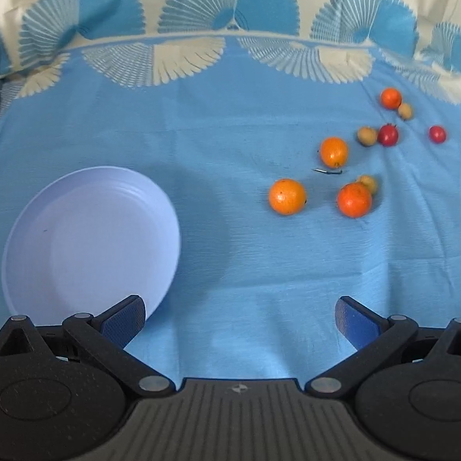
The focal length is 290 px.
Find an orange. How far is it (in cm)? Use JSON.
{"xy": [286, 196], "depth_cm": 28.8}
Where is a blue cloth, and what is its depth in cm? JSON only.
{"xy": [249, 305], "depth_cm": 25.8}
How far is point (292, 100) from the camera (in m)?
0.399
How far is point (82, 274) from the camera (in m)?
0.255
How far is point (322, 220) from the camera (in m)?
0.307
